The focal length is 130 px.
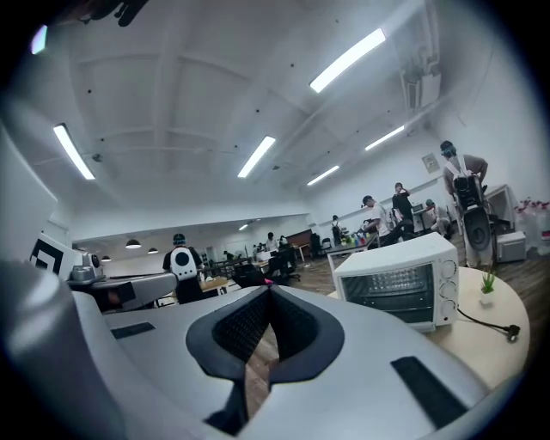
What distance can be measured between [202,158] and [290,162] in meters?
2.44

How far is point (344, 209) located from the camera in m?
4.52

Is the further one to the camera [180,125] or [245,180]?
[245,180]

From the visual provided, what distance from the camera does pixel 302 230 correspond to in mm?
5962

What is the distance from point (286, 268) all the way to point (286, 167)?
2.99 metres

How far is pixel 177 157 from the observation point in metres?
2.46

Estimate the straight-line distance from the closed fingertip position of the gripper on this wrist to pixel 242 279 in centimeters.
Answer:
180.9

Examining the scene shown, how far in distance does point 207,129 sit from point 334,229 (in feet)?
15.14

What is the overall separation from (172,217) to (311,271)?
4.09 m

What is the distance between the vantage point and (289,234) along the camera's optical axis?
6.13m

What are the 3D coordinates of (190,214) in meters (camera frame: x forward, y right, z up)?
(2.884, -2.015, 0.176)

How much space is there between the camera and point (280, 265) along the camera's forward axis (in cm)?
302.3

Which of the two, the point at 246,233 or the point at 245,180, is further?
the point at 246,233

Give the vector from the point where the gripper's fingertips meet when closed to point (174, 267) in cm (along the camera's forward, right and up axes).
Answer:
(136.5, -131.8, -57.3)

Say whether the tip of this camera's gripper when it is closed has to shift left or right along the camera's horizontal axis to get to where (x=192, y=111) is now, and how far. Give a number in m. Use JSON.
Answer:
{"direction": "left", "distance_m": 1.394}

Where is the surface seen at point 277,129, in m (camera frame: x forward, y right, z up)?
(2.574, 0.102, 2.080)

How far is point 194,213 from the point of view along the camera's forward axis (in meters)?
2.95

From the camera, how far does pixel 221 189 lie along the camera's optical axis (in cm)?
355.1

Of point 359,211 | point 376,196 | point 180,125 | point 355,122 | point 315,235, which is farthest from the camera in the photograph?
point 315,235

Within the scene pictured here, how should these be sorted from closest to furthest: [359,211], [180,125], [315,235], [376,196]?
1. [180,125]
2. [376,196]
3. [359,211]
4. [315,235]

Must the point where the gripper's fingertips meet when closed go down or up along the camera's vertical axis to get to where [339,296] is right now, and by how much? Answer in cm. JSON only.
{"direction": "down", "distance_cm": 23.6}

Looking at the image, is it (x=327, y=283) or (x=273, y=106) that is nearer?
(x=273, y=106)

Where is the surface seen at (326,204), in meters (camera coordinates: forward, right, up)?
(4.993, 2.190, 0.705)

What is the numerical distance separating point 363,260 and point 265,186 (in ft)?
14.32

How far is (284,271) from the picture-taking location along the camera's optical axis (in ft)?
10.49

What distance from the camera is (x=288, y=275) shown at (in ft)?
11.72

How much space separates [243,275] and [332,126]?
11.973 ft
